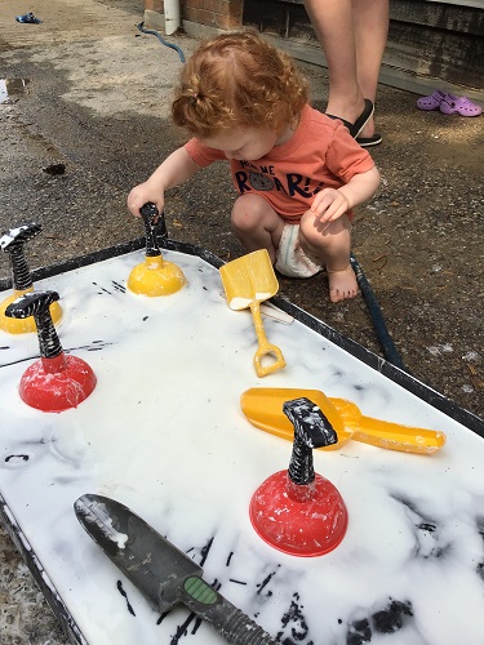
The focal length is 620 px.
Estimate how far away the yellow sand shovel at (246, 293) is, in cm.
122.4
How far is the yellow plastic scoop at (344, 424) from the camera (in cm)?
91.2
